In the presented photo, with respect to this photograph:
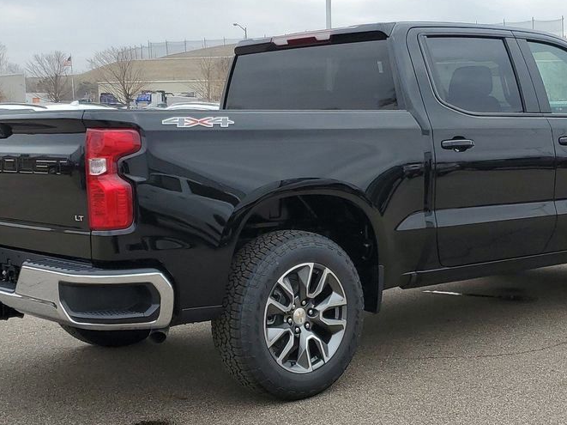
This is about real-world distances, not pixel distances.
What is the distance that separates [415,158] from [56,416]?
7.30 ft

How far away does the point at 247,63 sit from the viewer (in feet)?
19.9

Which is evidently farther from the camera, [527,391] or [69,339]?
[69,339]

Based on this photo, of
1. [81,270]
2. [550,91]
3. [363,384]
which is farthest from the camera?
[550,91]

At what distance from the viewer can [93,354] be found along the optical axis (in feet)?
18.4

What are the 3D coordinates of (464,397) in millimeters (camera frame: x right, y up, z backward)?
(885, -902, -4556)

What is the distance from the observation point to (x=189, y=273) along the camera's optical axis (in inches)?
165

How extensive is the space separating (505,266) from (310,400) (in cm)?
162

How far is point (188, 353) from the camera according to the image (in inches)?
221

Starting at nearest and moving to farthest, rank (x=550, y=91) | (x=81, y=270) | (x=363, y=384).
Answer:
(x=81, y=270) < (x=363, y=384) < (x=550, y=91)

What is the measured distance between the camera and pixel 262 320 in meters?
4.34

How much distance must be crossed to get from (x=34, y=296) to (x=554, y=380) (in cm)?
260

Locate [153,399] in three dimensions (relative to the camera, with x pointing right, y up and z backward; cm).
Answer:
(-65, -93, -472)

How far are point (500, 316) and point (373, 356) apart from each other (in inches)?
52.2

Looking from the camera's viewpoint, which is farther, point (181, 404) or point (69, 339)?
point (69, 339)

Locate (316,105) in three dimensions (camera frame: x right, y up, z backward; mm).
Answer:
(192, 632, -5517)

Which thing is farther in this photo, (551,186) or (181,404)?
(551,186)

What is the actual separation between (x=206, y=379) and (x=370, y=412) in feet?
3.44

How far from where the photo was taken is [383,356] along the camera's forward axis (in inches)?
212

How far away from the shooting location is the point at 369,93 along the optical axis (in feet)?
17.3

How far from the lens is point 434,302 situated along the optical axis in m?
6.88

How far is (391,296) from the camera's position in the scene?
7.14 meters

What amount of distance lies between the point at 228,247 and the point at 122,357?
5.15 feet
